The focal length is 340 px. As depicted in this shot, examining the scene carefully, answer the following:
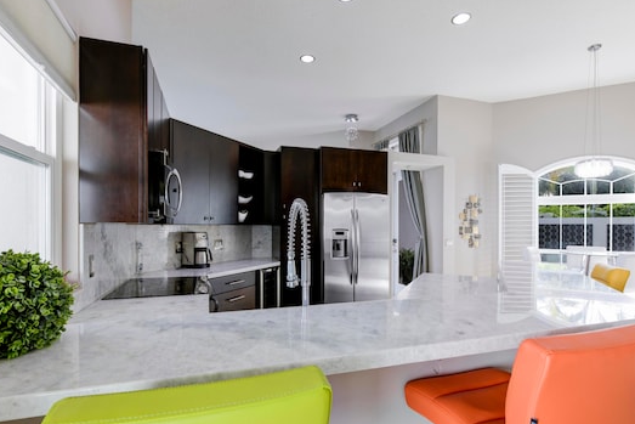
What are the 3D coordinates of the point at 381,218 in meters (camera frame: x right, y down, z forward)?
(0.88, 0.09, 4.72)

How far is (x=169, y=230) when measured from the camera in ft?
11.7

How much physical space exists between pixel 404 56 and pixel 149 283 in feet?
11.7

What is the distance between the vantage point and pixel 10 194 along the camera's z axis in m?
1.35

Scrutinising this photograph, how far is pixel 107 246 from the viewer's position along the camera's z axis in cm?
214

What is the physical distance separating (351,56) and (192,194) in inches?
93.1

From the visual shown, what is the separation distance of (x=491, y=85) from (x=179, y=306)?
5004 mm

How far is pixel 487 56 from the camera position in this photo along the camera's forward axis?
4081 millimetres

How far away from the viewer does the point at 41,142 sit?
62.1 inches

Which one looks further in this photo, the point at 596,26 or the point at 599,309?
the point at 596,26

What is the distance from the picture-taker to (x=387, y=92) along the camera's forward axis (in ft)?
16.9

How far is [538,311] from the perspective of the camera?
4.33ft

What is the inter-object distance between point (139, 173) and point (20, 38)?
663mm

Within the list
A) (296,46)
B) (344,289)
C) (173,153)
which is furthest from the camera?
(344,289)

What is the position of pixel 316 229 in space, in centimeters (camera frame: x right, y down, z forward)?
(-2, 24, 462)

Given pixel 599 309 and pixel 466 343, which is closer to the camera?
pixel 466 343

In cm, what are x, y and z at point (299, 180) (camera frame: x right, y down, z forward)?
(-24, -41, 462)

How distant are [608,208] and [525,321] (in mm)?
5340

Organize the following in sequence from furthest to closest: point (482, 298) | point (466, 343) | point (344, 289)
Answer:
point (344, 289) > point (482, 298) > point (466, 343)

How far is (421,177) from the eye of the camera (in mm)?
5690

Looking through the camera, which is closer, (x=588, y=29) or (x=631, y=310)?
(x=631, y=310)

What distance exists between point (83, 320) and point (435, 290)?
161cm

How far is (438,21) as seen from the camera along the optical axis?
3369 mm
